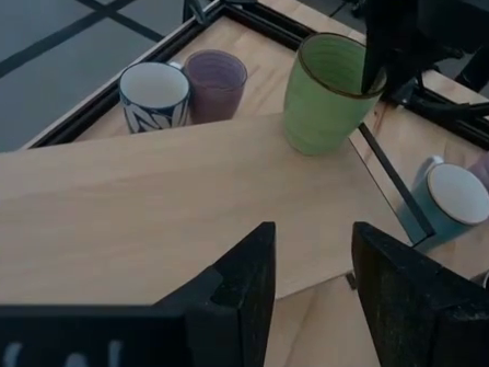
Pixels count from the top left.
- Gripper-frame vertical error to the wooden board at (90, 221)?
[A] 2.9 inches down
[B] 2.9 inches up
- A
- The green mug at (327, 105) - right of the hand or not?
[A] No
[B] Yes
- B
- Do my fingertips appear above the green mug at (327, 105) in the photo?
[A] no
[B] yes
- A
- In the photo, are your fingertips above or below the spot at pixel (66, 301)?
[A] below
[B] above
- B
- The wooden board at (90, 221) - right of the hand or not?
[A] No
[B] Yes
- A
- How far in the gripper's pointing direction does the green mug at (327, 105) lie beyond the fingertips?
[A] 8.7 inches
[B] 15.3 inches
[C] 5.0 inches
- A
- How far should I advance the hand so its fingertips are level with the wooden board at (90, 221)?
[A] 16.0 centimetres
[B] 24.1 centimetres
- A
